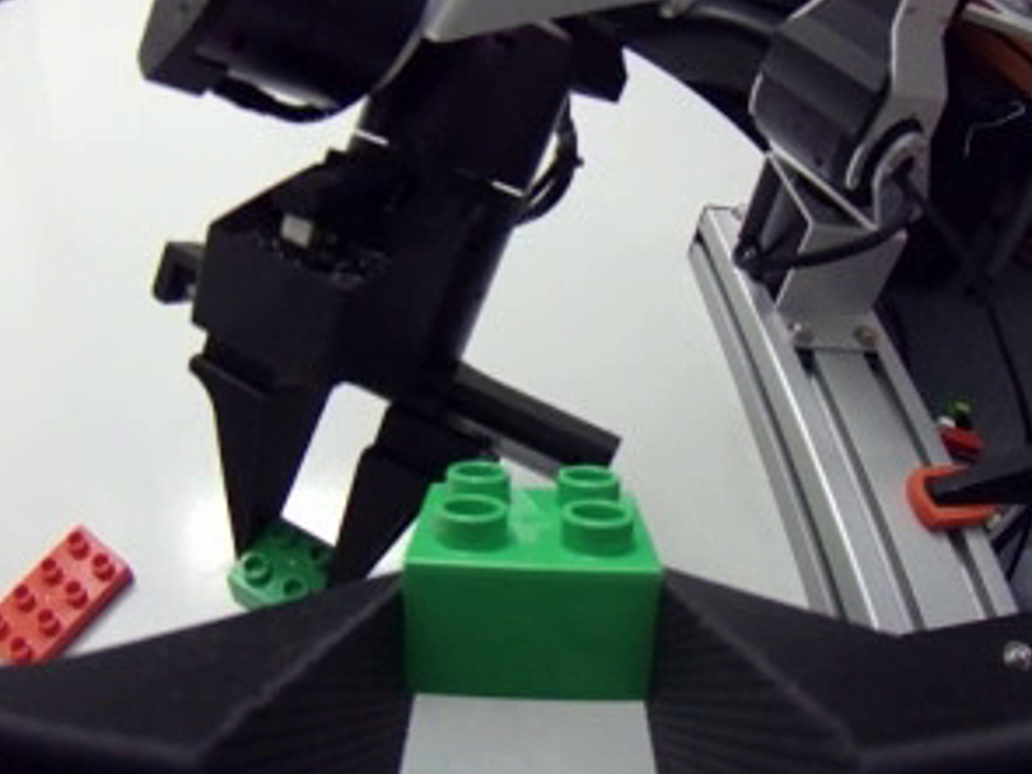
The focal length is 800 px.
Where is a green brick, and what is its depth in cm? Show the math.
Pixel: (533, 569)
Edge pixels: (404, 577), (659, 586)
Apparent size = √((659 - 404)² + (586 - 577)²) = 255 px
Physical size ≈ 3.1 cm
Depth = focal length · physical size / apparent size = 800 · 3.1 / 255 = 9.7 cm
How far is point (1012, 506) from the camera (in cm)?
30.7
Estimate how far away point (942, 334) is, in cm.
158.1
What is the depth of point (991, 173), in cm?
173.8
